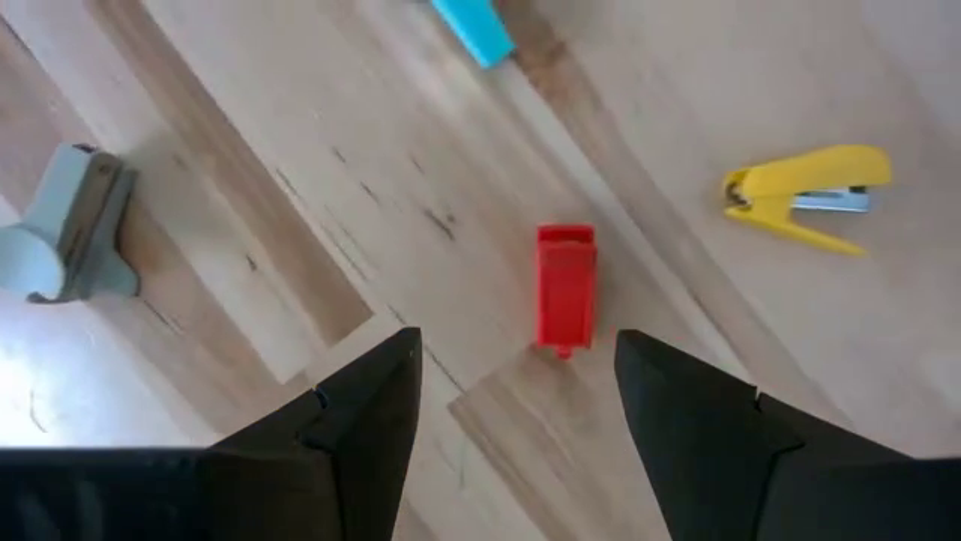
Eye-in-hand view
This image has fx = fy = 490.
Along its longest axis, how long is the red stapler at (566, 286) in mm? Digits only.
43
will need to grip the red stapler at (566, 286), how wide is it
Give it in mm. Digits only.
17
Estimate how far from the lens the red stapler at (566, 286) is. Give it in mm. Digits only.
146
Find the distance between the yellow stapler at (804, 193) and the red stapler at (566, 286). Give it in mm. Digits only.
73
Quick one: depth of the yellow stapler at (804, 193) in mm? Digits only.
139
